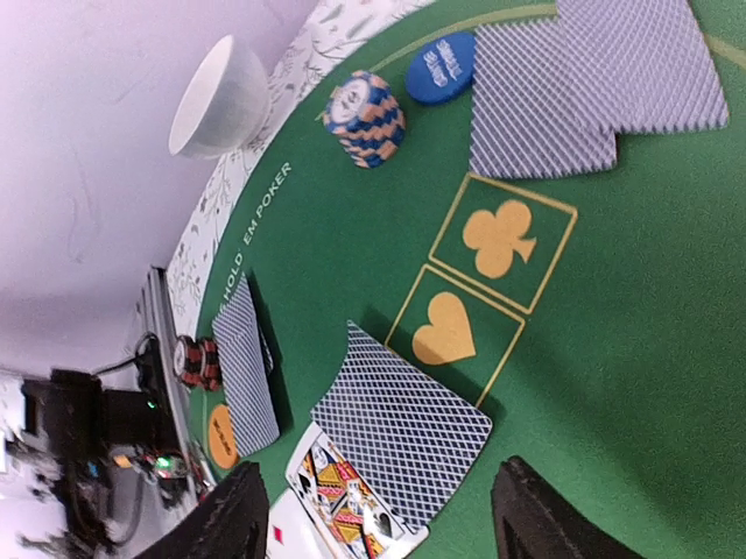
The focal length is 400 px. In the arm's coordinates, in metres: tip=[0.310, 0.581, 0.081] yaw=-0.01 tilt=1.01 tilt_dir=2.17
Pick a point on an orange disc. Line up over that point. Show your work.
Orange disc: pixel (224, 451)
Spot straight below the gripper: (488, 453)
Error right in the picture ≈ -0.206 m
Error up in the picture ≈ -0.016 m
Picture right, in the arm's axes = (cos(yaw), sin(yaw)) = (cos(-0.01), sin(-0.01)) = (1.000, -0.010)
Picture up, in the arm's axes = (-sin(yaw), cos(yaw)) = (0.010, 1.000)
Move = error right × picture right + error up × picture up = -0.206 × (1.000, -0.010) + (-0.016) × (0.010, 1.000) = (-0.206, -0.014) m
Goal = tip + move = (0.310, 0.581) + (-0.206, -0.014) = (0.104, 0.567) m
Distance to move = √((-0.206)² + (-0.014)²) = 0.206 m
Lined up to begin with (within 0.02 m)? 0.206 ≥ 0.02, so no
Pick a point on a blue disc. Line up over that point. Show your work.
Blue disc: pixel (441, 70)
Spot straight below the gripper: (488, 453)
Error right in the picture ≈ 0.001 m
Error up in the picture ≈ 0.182 m
Picture right, in the arm's axes = (cos(yaw), sin(yaw)) = (cos(-0.01), sin(-0.01)) = (1.000, -0.010)
Picture up, in the arm's axes = (-sin(yaw), cos(yaw)) = (0.010, 1.000)
Move = error right × picture right + error up × picture up = 0.001 × (1.000, -0.010) + 0.182 × (0.010, 1.000) = (0.003, 0.182) m
Goal = tip + move = (0.310, 0.581) + (0.003, 0.182) = (0.313, 0.763) m
Distance to move = √(0.003² + 0.182²) = 0.182 m
Lined up to begin with (within 0.02 m)? 0.182 ≥ 0.02, so no
